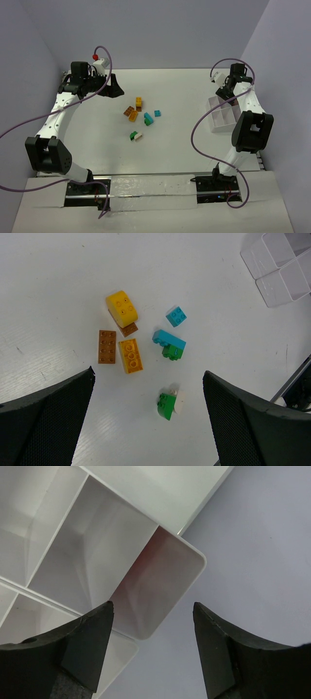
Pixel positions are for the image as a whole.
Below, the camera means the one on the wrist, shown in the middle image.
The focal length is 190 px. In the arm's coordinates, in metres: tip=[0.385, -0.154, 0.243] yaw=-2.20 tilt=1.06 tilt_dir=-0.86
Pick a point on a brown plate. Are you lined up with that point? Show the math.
Brown plate: pixel (106, 346)
Where the gripper would land, going straight down: (107, 374)
Gap right in the picture: about -0.004 m
Gap up in the picture: about 0.054 m
Picture right, in the arm's axes = (cos(yaw), sin(yaw)) = (cos(-2.20), sin(-2.20)) = (-0.589, -0.808)
Picture up, in the arm's axes = (-sin(yaw), cos(yaw)) = (0.808, -0.589)
Move = gap right * picture right + gap up * picture up = -0.004 * (-0.589, -0.808) + 0.054 * (0.808, -0.589) = (0.046, -0.029) m
Target = tip + move = (0.385, -0.154) + (0.046, -0.029) = (0.431, -0.183) m
Distance to move = sqrt(0.046^2 + (-0.029)^2) = 0.054 m
Lined up (within 0.02 m)? 0.054 >= 0.02, so no
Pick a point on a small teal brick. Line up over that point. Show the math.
Small teal brick: pixel (176, 315)
Where the gripper would land, going straight down: (107, 374)
Gap right in the picture: about 0.135 m
Gap up in the picture: about 0.127 m
Picture right, in the arm's axes = (cos(yaw), sin(yaw)) = (cos(-2.20), sin(-2.20)) = (-0.589, -0.808)
Picture up, in the arm's axes = (-sin(yaw), cos(yaw)) = (0.808, -0.589)
Move = gap right * picture right + gap up * picture up = 0.135 * (-0.589, -0.808) + 0.127 * (0.808, -0.589) = (0.023, -0.184) m
Target = tip + move = (0.385, -0.154) + (0.023, -0.184) = (0.408, -0.338) m
Distance to move = sqrt(0.023^2 + (-0.184)^2) = 0.185 m
Lined up to begin with (within 0.02 m)? 0.185 >= 0.02, so no
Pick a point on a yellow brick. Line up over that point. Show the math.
Yellow brick: pixel (122, 308)
Where the gripper would land, going straight down: (107, 374)
Gap right in the picture: about 0.014 m
Gap up in the picture: about 0.117 m
Picture right, in the arm's axes = (cos(yaw), sin(yaw)) = (cos(-2.20), sin(-2.20)) = (-0.589, -0.808)
Picture up, in the arm's axes = (-sin(yaw), cos(yaw)) = (0.808, -0.589)
Move = gap right * picture right + gap up * picture up = 0.014 * (-0.589, -0.808) + 0.117 * (0.808, -0.589) = (0.086, -0.080) m
Target = tip + move = (0.385, -0.154) + (0.086, -0.080) = (0.471, -0.234) m
Distance to move = sqrt(0.086^2 + (-0.080)^2) = 0.117 m
Lined up to begin with (within 0.02 m)? 0.117 >= 0.02, so no
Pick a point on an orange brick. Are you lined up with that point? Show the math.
Orange brick: pixel (130, 355)
Where the gripper would land, going straight down: (107, 374)
Gap right in the picture: about 0.040 m
Gap up in the picture: about 0.037 m
Picture right, in the arm's axes = (cos(yaw), sin(yaw)) = (cos(-2.20), sin(-2.20)) = (-0.589, -0.808)
Picture up, in the arm's axes = (-sin(yaw), cos(yaw)) = (0.808, -0.589)
Move = gap right * picture right + gap up * picture up = 0.040 * (-0.589, -0.808) + 0.037 * (0.808, -0.589) = (0.006, -0.054) m
Target = tip + move = (0.385, -0.154) + (0.006, -0.054) = (0.391, -0.208) m
Distance to move = sqrt(0.006^2 + (-0.054)^2) = 0.054 m
Lined up (within 0.02 m)? 0.054 >= 0.02, so no
